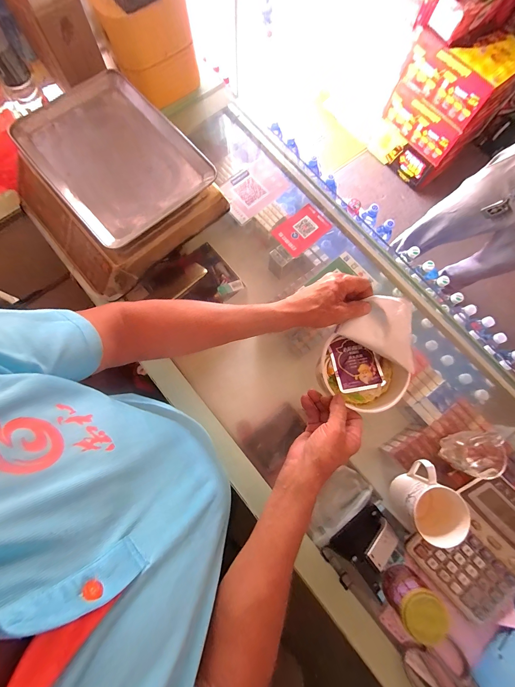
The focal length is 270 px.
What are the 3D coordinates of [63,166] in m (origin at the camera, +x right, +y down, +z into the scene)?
(-0.356, -0.324, 0.498)

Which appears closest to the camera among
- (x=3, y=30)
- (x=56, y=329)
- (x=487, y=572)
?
(x=56, y=329)

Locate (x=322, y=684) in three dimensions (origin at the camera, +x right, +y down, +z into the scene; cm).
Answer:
(32.2, 167.6, 133.8)

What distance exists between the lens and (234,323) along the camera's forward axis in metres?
0.379

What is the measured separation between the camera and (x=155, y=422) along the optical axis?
30.8 cm

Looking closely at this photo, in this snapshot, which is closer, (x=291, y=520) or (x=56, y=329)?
(x=56, y=329)

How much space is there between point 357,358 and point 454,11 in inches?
64.88

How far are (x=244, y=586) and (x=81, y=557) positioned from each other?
0.766 ft

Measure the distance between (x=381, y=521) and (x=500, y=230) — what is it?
0.984 metres

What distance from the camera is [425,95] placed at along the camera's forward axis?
4.397ft

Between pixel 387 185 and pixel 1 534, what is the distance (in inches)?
82.69

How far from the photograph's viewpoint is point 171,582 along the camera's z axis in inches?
8.57

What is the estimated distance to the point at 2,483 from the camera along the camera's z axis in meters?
0.158

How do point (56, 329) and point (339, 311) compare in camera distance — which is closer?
point (56, 329)

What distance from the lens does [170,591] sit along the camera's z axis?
0.695 ft

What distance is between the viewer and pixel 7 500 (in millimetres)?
153

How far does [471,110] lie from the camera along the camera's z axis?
1.221m

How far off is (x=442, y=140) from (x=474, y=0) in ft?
1.563

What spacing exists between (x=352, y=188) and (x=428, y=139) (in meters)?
0.422

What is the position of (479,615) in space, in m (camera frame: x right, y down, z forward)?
(0.358, 0.437, 0.437)

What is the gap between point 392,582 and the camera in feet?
1.421

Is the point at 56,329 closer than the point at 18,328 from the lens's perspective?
No

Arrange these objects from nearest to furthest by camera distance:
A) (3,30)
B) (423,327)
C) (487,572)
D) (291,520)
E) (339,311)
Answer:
1. (291,520)
2. (339,311)
3. (487,572)
4. (3,30)
5. (423,327)
